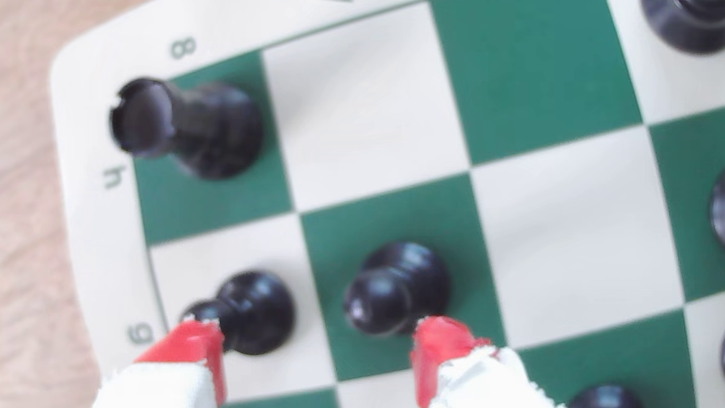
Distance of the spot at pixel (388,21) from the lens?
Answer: 15.7 cm
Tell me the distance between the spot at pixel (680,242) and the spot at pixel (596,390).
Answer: 3.5 cm
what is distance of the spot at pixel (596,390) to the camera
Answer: 14.2 cm
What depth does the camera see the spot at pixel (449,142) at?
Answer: 15.4 cm
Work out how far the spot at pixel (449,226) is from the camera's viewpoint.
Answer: 15.4 cm
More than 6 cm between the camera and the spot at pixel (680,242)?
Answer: Yep
